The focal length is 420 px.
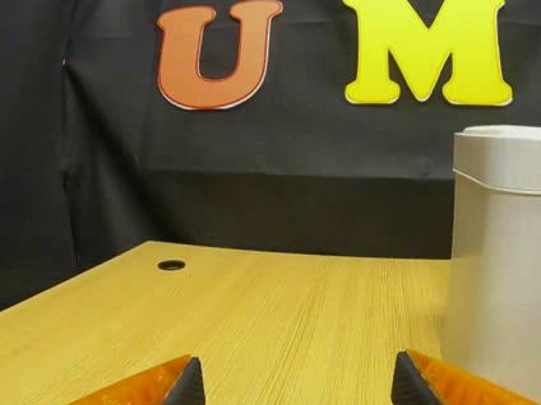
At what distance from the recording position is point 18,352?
386mm

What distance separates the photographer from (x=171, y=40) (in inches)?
33.15

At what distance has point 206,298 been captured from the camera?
58.4 centimetres

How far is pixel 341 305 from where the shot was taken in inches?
22.10

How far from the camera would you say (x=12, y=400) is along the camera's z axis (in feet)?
0.975

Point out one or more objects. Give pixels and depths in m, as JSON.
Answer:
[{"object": "wooden desktop", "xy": [268, 338], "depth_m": 0.469}]

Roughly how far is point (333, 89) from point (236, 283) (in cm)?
45.2

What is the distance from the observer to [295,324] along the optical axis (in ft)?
1.660

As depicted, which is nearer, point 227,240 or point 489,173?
point 489,173

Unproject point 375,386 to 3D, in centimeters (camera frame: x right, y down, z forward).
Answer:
(10.2, 21.0, 35.9)

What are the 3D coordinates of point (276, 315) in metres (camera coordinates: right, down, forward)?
(0.006, 0.173, 0.531)

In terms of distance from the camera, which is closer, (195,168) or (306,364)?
(306,364)

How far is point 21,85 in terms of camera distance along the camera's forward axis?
788 millimetres

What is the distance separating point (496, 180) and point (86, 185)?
92.1 centimetres

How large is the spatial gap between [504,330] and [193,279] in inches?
19.56

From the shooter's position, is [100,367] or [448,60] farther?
[448,60]

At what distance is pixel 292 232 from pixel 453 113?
0.415m

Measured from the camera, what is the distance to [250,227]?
843 millimetres
